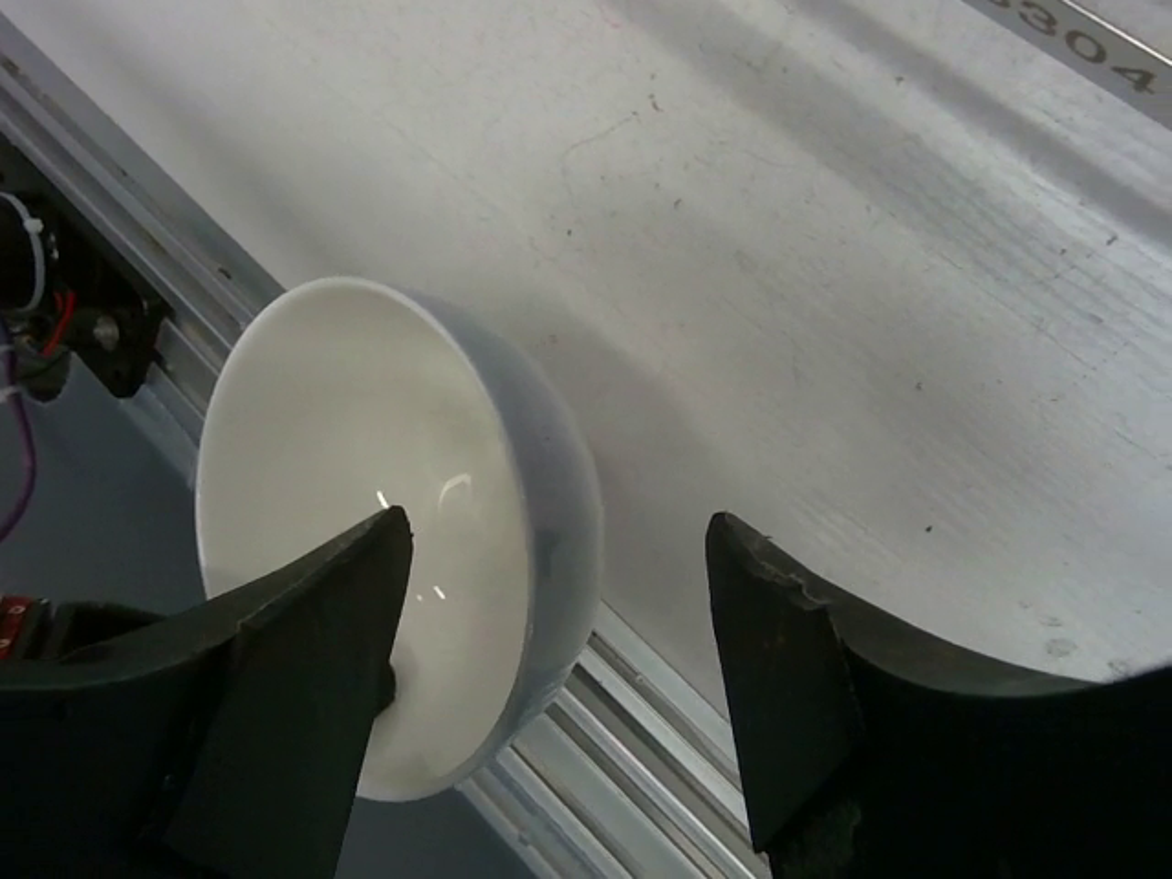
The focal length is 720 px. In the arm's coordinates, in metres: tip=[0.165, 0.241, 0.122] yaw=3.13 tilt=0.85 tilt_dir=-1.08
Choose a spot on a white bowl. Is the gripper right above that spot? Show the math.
White bowl: pixel (363, 398)
Going straight down, the gripper lands at: (723, 453)
Error right in the picture ≈ -0.077 m
Error up in the picture ≈ 0.022 m
Picture right, in the arm's axes = (cos(yaw), sin(yaw)) = (cos(3.13), sin(3.13)) = (-1.000, 0.012)
Picture up, in the arm's axes = (-sin(yaw), cos(yaw)) = (-0.012, -1.000)
Move = error right × picture right + error up × picture up = -0.077 × (-1.000, 0.012) + 0.022 × (-0.012, -1.000) = (0.077, -0.023) m
Goal = tip + move = (0.165, 0.241) + (0.077, -0.023) = (0.242, 0.218) m
Length of the move = √(0.077² + (-0.023)²) = 0.080 m
Lined up (within 0.02 m)? 0.080 ≥ 0.02, so no
